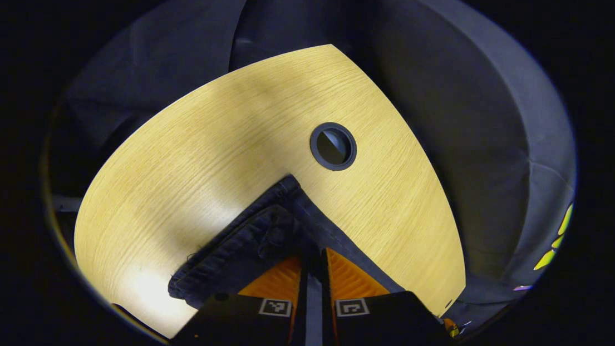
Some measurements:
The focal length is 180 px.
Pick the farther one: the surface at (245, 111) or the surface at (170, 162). The surface at (245, 111).
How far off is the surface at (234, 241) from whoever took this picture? 13.9 cm.
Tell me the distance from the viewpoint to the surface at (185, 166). 14.2 cm.
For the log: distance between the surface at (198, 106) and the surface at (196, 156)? 6.1 cm.
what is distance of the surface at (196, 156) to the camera 14.7 cm.
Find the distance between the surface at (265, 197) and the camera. 16.0 cm.
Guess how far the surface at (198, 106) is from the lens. 15.0 cm.
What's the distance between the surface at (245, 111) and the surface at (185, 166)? 8.6 cm.
